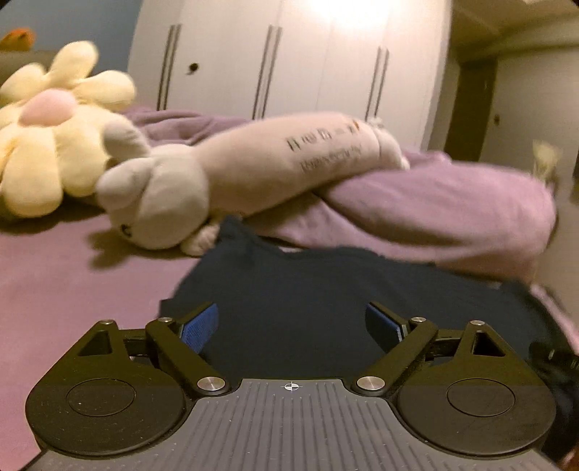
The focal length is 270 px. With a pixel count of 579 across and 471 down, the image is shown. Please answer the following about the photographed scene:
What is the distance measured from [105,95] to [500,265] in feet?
3.23

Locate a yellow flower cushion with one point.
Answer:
[47,145]

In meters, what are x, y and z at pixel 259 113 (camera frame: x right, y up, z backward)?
(-0.223, 0.910, -1.801)

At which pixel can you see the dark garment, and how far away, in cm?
(300, 290), 30.2 cm

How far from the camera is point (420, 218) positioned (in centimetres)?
44.1

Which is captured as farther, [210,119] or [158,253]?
[210,119]

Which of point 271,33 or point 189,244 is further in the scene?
point 271,33

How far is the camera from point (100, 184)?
0.926ft

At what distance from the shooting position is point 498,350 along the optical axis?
66mm

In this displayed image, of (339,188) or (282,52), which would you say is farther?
(282,52)

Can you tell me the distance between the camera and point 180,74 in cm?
165.3

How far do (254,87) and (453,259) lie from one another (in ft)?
5.88

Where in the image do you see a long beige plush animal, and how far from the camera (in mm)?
(232, 174), 394 mm

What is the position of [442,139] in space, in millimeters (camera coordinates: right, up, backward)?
(2144, 1416, -3199)

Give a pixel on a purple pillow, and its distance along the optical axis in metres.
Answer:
(434, 207), 0.450 metres

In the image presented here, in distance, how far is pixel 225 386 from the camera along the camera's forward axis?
0.06 metres

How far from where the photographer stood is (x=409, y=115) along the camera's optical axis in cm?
173.2

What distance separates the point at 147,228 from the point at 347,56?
188.4 cm

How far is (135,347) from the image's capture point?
0.272 feet

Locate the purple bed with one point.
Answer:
[72, 283]

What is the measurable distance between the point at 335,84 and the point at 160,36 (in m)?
1.44

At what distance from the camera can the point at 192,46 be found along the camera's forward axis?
155.8 cm
